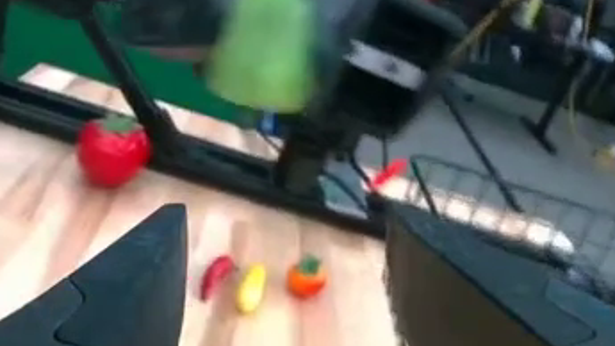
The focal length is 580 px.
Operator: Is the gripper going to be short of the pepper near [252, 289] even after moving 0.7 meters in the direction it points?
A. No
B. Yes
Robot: A. No
